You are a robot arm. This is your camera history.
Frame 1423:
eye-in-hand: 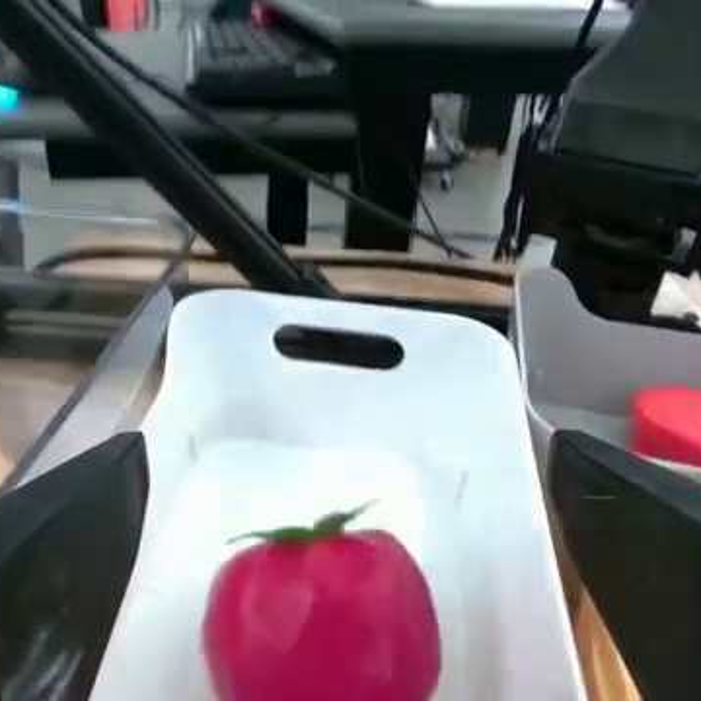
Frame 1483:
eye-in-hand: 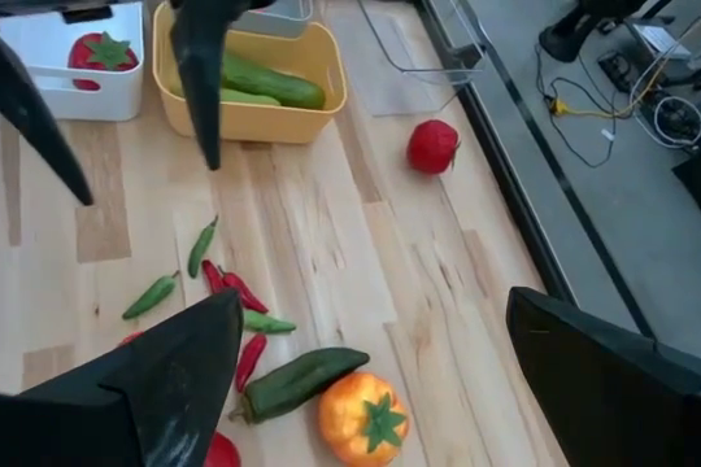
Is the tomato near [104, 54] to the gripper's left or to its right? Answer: left
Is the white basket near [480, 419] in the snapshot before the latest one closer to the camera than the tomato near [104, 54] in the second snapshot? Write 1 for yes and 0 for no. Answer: 1
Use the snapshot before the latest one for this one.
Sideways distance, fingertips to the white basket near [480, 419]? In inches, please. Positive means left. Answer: -2.6
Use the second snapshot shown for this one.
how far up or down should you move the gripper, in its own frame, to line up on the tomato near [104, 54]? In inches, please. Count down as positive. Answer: -3.2
